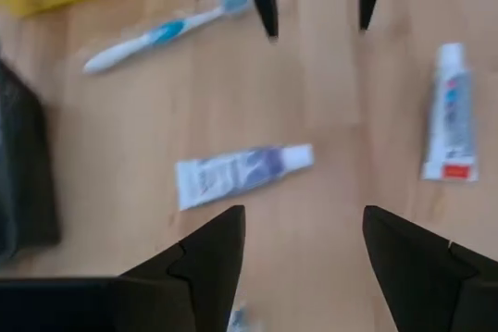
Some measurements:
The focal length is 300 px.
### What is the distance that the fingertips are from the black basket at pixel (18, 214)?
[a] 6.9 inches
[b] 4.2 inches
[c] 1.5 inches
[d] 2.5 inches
a

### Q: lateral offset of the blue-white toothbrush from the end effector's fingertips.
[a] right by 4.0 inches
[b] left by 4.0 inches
b

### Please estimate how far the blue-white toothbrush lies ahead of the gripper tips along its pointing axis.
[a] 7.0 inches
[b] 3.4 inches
a

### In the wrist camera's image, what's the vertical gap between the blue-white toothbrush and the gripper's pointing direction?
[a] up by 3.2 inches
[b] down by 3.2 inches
a

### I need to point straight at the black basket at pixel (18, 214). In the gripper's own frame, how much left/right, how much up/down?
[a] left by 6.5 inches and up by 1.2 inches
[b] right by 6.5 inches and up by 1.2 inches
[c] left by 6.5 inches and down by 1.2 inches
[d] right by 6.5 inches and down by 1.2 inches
c

